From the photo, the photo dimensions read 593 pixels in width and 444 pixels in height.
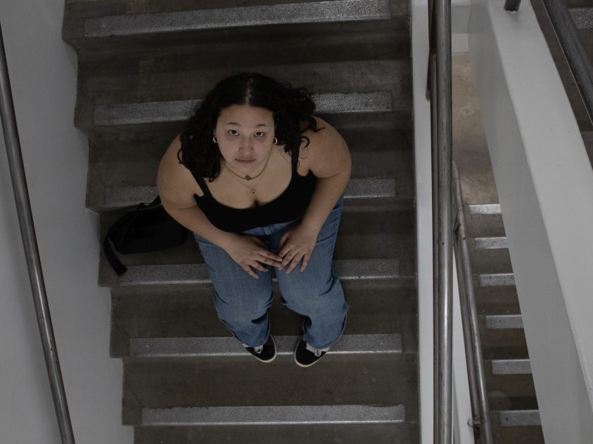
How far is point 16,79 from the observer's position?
206cm

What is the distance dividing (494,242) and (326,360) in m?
1.14

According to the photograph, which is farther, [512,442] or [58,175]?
[512,442]

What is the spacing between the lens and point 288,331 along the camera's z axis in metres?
2.52

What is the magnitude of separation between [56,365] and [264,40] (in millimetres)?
1387

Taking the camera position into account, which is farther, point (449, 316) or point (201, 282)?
point (201, 282)

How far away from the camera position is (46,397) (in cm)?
208

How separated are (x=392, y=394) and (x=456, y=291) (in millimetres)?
506

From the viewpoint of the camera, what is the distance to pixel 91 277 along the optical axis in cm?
244

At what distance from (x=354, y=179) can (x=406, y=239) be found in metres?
0.32

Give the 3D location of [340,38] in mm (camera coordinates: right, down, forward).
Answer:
(173, -716, 2338)

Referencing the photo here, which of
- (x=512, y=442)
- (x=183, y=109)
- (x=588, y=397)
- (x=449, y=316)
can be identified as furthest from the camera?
(x=512, y=442)

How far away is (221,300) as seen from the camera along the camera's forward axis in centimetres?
224

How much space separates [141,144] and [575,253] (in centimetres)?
178

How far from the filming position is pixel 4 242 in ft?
6.24

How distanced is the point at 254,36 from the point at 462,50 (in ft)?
2.91

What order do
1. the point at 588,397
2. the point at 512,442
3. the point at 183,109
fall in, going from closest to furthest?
1. the point at 588,397
2. the point at 183,109
3. the point at 512,442

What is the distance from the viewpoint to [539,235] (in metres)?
1.31

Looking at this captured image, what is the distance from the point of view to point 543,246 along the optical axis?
4.21ft

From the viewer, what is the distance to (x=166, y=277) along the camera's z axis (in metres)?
2.45

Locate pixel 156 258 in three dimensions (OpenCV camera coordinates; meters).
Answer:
(-0.57, 0.15, 2.50)

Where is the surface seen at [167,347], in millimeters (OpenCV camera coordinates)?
(-532, 518, 2515)

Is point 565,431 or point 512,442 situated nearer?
point 565,431
